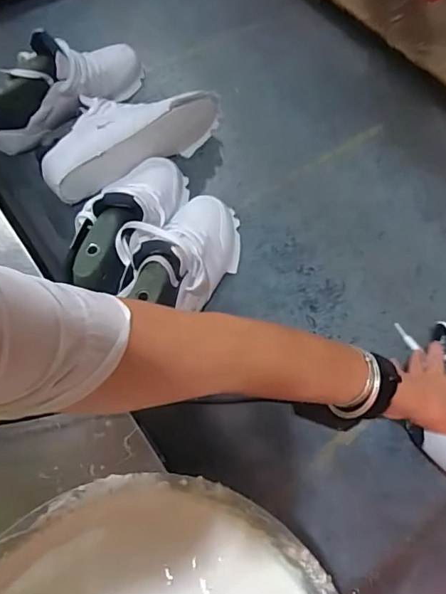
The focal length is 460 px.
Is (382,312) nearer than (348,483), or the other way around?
(348,483)

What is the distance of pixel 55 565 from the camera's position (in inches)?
14.84

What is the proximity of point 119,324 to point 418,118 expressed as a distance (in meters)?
0.73

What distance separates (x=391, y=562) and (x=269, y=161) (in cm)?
54.4

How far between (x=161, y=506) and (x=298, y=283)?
1.138 ft

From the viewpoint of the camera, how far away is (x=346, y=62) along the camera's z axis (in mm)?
838

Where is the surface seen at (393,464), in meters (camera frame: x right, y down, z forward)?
(0.196, 0.191, 0.546)

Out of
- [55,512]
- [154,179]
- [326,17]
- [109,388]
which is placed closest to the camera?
[109,388]

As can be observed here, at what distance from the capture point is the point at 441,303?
2.143 feet

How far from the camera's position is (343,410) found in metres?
0.43

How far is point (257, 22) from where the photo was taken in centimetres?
89.1

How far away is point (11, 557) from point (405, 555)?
385 millimetres

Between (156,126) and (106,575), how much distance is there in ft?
1.71

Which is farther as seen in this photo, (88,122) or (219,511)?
(88,122)

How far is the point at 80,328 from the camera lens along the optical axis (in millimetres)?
261

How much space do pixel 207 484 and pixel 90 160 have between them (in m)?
0.44

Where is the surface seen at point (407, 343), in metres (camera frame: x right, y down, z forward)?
(0.242, 0.060, 0.612)

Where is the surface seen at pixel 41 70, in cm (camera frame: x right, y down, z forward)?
(-25.6, -32.1, 62.9)

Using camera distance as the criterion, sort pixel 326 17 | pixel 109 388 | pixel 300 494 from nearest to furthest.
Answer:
pixel 109 388, pixel 300 494, pixel 326 17

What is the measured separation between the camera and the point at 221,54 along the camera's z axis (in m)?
0.82

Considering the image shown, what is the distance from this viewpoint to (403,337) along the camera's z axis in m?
0.61

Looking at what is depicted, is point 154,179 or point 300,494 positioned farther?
point 154,179

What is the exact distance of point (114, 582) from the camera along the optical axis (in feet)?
1.25
